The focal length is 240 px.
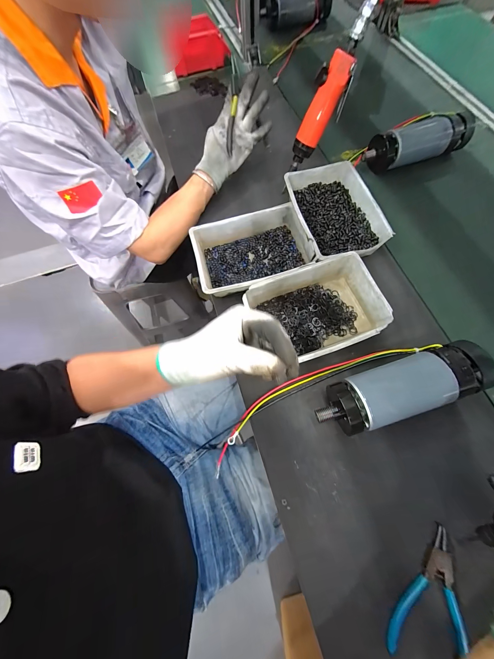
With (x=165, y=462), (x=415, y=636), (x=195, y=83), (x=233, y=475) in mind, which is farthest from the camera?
(x=195, y=83)

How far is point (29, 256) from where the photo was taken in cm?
146.4

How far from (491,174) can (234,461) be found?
0.832 metres

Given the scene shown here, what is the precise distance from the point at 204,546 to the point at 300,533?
0.189 m

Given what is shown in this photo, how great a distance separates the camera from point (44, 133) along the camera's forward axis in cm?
33.0

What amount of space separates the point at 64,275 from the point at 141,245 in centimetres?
141.4

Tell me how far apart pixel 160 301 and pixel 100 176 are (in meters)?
0.968

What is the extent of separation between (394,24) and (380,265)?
3.060ft

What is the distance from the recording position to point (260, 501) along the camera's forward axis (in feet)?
1.526

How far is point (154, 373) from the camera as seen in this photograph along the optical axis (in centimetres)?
31.2

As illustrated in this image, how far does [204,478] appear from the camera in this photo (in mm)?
458

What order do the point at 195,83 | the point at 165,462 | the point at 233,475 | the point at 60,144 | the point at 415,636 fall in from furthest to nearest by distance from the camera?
the point at 195,83 > the point at 233,475 > the point at 165,462 > the point at 60,144 > the point at 415,636

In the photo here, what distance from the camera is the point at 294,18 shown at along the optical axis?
793mm

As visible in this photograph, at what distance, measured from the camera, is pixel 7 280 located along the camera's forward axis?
4.756 feet

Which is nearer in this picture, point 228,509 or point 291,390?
point 291,390

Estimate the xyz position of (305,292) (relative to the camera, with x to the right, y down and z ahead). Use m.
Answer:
(0.105, -0.068, 0.436)

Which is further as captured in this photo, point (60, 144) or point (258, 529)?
point (258, 529)

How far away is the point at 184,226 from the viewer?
19.06 inches

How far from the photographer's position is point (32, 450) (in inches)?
9.71

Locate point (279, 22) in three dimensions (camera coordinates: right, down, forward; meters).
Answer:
(0.110, -1.042, 0.793)

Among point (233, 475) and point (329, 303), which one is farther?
point (233, 475)

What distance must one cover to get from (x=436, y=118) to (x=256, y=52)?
1.889ft

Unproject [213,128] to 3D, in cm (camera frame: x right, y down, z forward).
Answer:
(-6.6, -39.9, 47.1)
